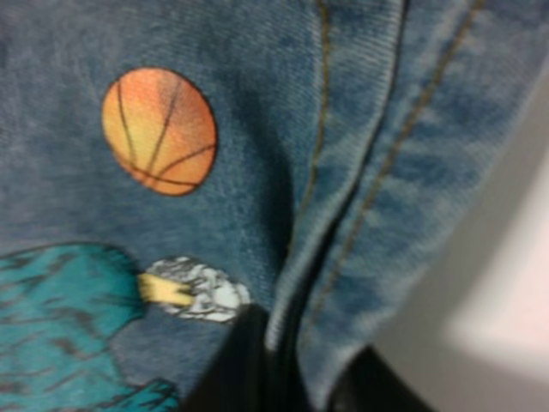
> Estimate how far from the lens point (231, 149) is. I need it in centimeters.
12.0
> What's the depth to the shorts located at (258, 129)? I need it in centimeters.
11.9
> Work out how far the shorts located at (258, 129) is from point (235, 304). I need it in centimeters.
4.1
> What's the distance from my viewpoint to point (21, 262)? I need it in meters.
0.126
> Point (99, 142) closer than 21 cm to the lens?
yes
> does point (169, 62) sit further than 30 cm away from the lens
no
